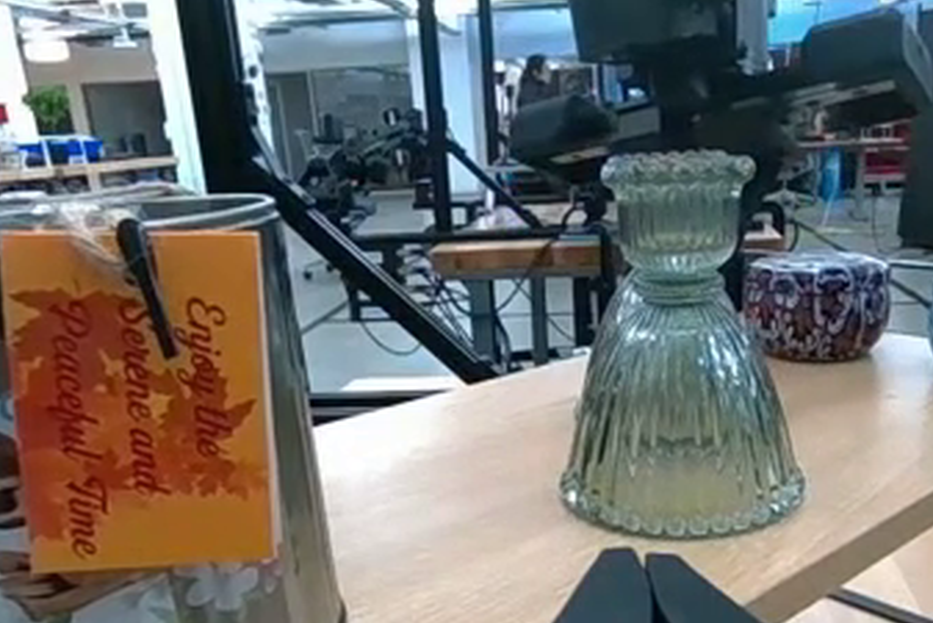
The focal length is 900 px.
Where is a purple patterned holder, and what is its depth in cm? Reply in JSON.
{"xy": [818, 294], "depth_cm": 38.9}
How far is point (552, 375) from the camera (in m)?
0.392
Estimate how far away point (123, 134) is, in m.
3.608
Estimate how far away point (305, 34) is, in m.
3.260
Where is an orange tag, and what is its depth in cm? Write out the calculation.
Position in the image: (145, 427)
Endpoints: (132, 285), (148, 567)
Size in the image = √((148 − 132)² + (567 − 285)²) = 282 px
True size ≈ 4.2 cm
Depth = focal length × true size ÷ size in the image = 900 × 4.2 ÷ 282 = 13.4 cm
